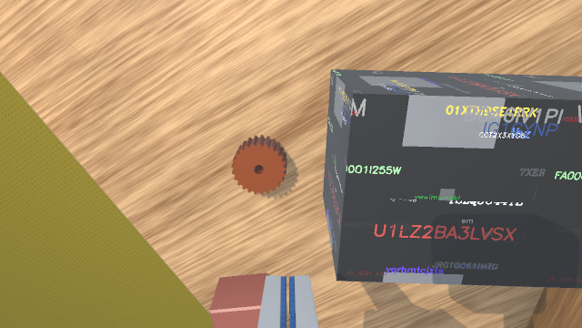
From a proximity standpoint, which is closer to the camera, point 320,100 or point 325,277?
point 320,100

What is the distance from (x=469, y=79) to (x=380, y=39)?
6.1 cm

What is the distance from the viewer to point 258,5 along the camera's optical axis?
220 mm

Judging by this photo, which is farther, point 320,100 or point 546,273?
point 320,100

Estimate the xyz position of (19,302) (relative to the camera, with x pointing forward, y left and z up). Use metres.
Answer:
(1.166, 0.897, -0.455)

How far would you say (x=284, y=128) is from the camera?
248 millimetres

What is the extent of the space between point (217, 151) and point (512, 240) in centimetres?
18.5

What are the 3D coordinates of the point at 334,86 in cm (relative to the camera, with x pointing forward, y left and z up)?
(21.0, -2.6, 4.6)

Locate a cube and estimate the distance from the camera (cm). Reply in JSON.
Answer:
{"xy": [237, 301], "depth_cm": 26.2}

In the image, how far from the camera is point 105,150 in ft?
0.84

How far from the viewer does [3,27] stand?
227 millimetres

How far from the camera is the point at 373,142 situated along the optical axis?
14.8cm

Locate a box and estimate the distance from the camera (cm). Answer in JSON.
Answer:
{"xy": [455, 178], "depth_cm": 15.3}

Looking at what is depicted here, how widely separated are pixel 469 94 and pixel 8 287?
4.827 feet

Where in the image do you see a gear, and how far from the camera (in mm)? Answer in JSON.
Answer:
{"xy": [263, 157], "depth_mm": 235}

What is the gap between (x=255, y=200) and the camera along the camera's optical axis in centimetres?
26.8

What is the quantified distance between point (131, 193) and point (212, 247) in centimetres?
7.4

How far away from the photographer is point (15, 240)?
108.3 cm

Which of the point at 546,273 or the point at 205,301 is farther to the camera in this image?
the point at 205,301

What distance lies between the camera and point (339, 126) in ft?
0.59
